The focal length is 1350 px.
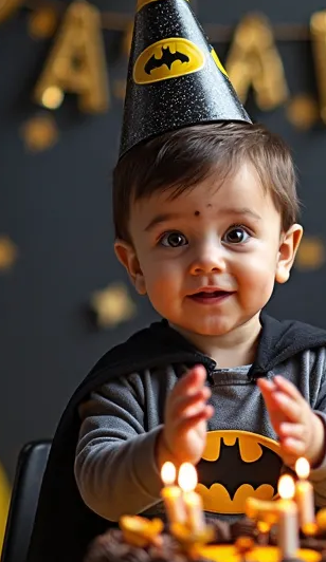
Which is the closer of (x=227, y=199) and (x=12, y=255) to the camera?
(x=227, y=199)

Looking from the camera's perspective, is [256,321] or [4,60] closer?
[256,321]

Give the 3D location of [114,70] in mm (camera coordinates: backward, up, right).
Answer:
(-3503, 549, -125)

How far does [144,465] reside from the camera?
4.44ft

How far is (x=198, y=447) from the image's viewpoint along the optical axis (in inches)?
49.7

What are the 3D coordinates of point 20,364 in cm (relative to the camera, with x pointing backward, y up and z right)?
(-352, -22, -37)

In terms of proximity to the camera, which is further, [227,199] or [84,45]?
[84,45]

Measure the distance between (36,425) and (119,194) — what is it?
75.0 inches

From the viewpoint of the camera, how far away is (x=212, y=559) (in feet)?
3.55

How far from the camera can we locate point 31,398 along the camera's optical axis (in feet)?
11.5

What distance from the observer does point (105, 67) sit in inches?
138

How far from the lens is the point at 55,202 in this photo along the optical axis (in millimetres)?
3507

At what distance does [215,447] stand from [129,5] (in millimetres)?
2133

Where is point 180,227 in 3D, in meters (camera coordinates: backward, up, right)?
(-1.58, 0.06, 0.02)

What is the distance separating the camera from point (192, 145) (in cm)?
160

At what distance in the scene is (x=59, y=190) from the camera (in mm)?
3506

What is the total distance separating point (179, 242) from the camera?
1.58m

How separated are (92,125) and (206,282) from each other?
6.55 feet

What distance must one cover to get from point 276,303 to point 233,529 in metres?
2.21

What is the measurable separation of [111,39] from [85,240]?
0.53m

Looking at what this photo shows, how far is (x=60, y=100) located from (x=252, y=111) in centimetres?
50
